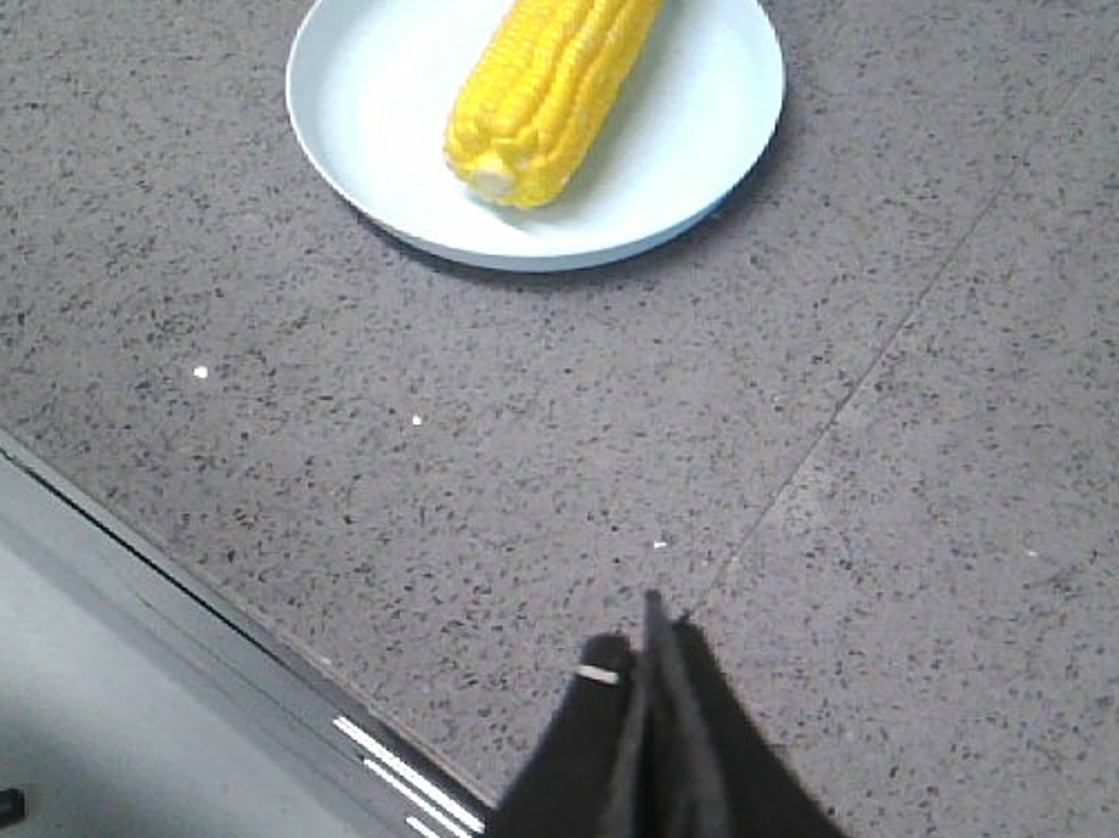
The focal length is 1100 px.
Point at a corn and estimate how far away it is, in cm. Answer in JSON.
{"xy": [534, 103], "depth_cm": 36.1}
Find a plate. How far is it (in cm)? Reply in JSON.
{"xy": [391, 39], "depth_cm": 43.7}
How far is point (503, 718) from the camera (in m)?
0.306
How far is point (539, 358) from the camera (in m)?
0.367
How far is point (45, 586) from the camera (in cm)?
123.1
